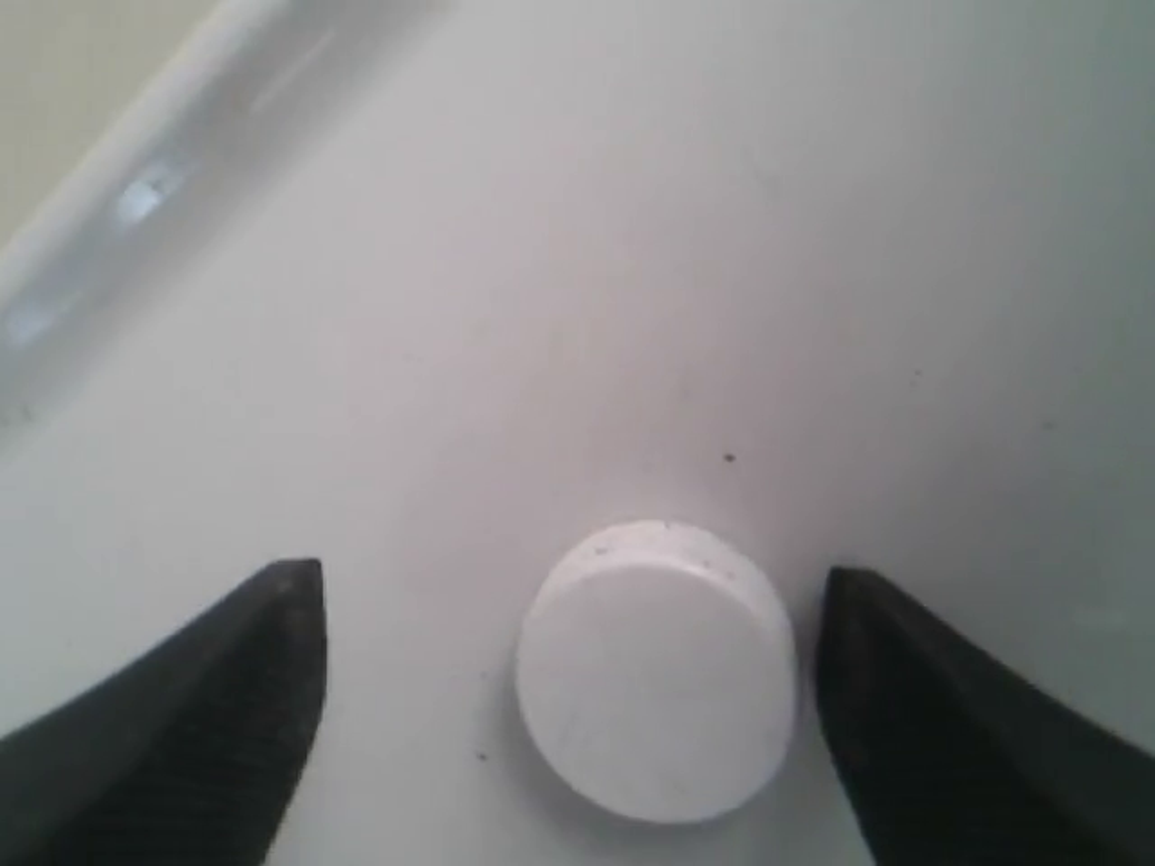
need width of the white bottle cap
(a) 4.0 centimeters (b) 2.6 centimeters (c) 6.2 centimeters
a
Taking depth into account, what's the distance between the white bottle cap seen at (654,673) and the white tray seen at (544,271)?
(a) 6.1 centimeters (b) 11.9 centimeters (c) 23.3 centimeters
a
